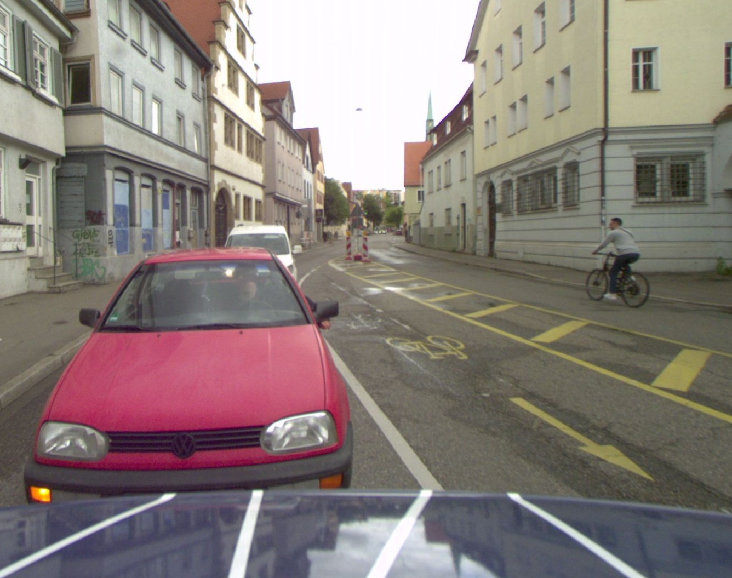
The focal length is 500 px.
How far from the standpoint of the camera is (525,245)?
904 inches

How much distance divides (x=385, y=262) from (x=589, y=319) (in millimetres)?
16332

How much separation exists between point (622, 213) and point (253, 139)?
20956 millimetres

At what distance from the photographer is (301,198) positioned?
46.4 metres

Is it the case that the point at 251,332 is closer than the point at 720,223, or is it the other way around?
the point at 251,332

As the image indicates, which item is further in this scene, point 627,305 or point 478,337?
point 627,305

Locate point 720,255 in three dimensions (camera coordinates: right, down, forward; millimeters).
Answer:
(10227, -1161, 17636)

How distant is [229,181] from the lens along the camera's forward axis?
25.3 m

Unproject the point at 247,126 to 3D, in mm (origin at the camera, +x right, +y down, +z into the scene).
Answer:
(-7169, -9652, 28285)

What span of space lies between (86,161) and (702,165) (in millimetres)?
18525

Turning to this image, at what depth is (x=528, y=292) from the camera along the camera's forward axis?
14.6 m

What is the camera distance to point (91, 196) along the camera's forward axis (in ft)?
41.5

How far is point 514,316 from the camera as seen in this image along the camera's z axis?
10282 millimetres

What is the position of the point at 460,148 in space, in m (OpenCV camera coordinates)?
(5.39, -8.68, 31.85)

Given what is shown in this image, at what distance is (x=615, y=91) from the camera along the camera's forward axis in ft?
55.2

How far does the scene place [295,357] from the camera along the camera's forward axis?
3062 millimetres

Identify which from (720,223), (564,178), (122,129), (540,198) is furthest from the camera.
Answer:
(540,198)

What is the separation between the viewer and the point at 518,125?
23.6 m

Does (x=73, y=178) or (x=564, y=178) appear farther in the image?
(x=564, y=178)

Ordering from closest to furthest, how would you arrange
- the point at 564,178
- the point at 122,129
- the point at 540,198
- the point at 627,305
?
1. the point at 627,305
2. the point at 122,129
3. the point at 564,178
4. the point at 540,198

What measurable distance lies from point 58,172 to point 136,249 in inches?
133

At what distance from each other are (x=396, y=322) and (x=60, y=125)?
33.4 ft

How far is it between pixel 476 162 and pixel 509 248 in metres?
6.29
